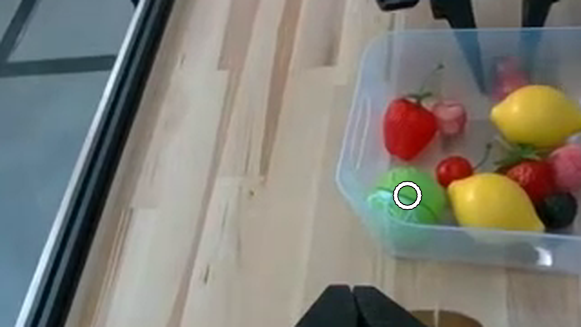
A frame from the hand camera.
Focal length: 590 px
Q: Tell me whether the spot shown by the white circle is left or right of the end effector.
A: right
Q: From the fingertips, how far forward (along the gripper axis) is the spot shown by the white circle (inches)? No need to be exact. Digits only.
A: 11
